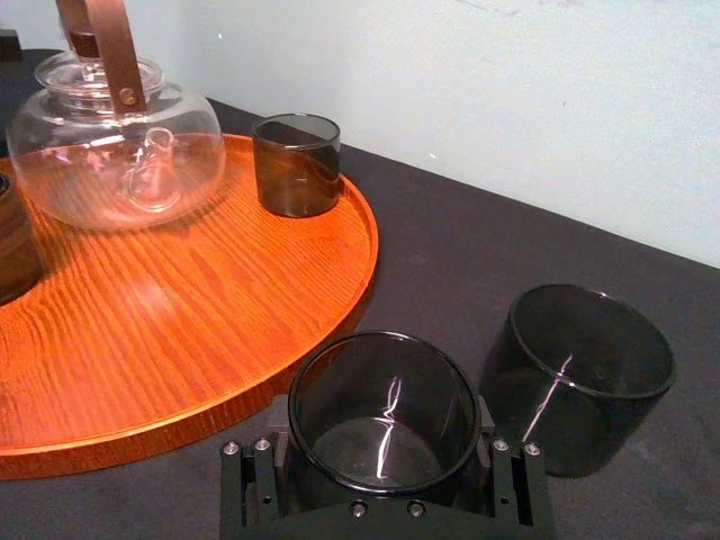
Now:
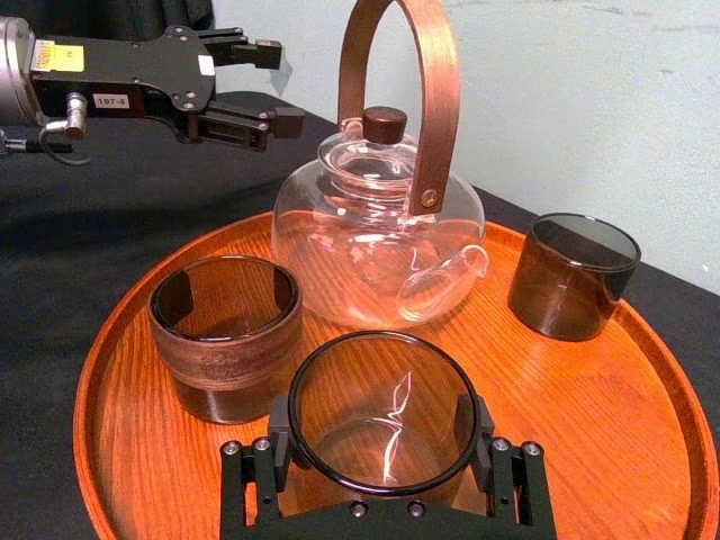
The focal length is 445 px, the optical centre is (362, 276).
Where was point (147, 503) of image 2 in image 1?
out of view
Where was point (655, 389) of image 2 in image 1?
[360, 241]
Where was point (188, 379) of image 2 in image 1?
out of view
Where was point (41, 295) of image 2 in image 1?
out of view
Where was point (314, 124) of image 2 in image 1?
hidden
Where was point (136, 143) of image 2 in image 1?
out of view
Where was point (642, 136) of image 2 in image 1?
[372, 50]
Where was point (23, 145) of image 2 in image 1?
out of view
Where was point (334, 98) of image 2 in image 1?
hidden
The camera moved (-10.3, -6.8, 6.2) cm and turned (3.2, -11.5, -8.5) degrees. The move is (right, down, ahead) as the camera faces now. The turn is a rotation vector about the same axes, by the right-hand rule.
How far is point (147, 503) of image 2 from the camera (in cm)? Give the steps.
Same point in image 1: out of view, so can't triangulate
Estimated depth ≈ 18.6 cm
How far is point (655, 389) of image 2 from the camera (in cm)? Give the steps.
Same point in image 1: (360, 241)
Lens distortion: small
Corrected for the turn = (360, 241) rotated by (-3.2, 11.5, 8.5) degrees = (454, 272)
Shift in x = 454 - 655 = -201 px
Pixels from centre = 454 - 362 = 92 px
Depth = (focal length × move right - pixels from centre × move ahead) / shift = (445 × (-10.3) - 92 × 6.2) / (-201) = (-4583.5 - 570.4) / (-201) = -5153.9 / (-201) = 25.6 cm
